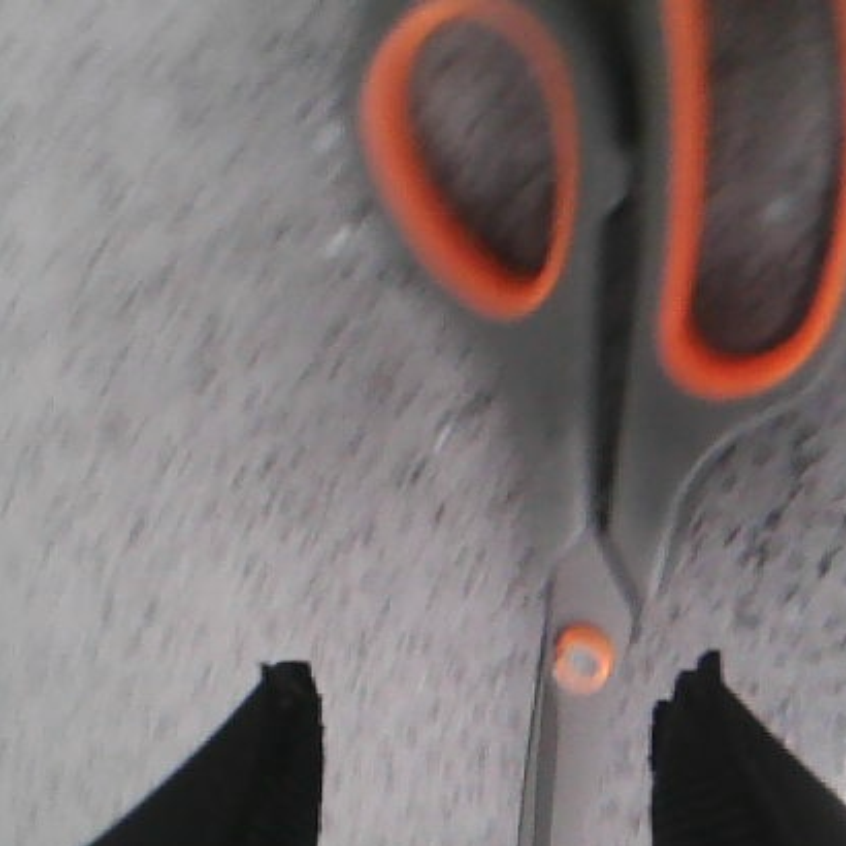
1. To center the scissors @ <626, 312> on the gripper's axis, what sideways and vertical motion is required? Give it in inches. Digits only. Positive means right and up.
[0.8, 1.5]
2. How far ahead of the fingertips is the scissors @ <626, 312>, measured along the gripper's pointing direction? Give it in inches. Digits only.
2.0
